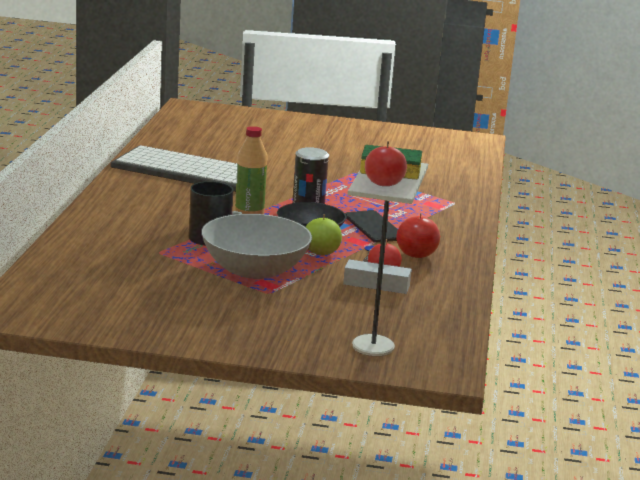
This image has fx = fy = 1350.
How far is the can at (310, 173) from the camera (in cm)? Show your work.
Real span ≈ 10.5 cm
Edges: (309, 201), (312, 148)
Apparent span = sqrt((312 - 309)^2 + (201 - 148)^2) = 53 px
Distance = focal length * real span / apparent span = 1350 * 10.5 / 53 = 267.5 cm
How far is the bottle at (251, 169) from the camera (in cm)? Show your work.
Real span ≈ 5.8 cm
Edges: (237, 169), (266, 170)
Apparent span = sqrt((266 - 237)^2 + (170 - 169)^2) = 29 px
Distance = focal length * real span / apparent span = 1350 * 5.8 / 29 = 270.0 cm
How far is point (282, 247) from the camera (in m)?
2.46
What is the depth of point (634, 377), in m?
3.81
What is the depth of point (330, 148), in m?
3.09
